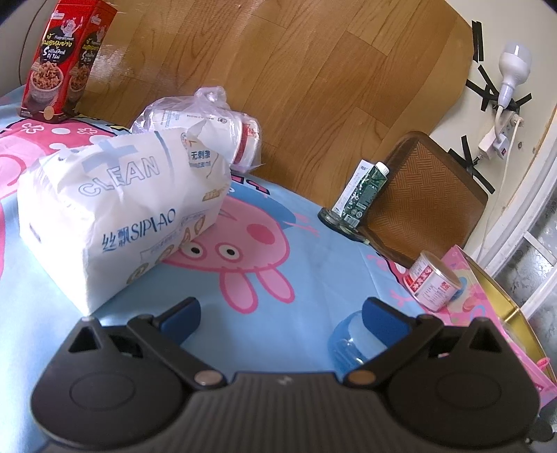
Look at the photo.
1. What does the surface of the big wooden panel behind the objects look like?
It is brown with a visible wood grain.
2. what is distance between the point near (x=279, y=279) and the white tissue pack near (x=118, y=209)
I get 15.0cm.
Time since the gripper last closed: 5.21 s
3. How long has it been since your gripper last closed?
It has been 5.21 s since my gripper last closed.
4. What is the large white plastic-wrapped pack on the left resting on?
The blue and pink patterned cloth.
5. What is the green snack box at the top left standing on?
The box is red; it's on the patterned cloth.
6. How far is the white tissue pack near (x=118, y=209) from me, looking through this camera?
It's 10.3cm away.
